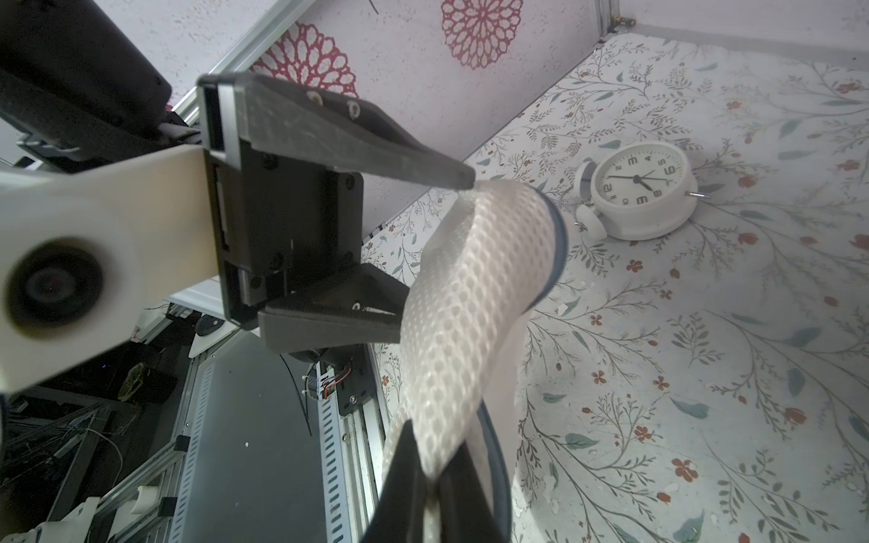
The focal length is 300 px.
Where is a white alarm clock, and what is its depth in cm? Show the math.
Position in the image: (644, 183)
Endpoints: (614, 153), (654, 237)
Apparent size = √((654 − 614)² + (237 − 153)²) = 93 px
Real size ≈ 11.9 cm
Distance from the camera = focal length × real size ÷ apparent size = 300 × 11.9 ÷ 93 = 38.4 cm
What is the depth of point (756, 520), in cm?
23.4
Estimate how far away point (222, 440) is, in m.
0.628
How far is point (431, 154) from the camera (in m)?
0.114
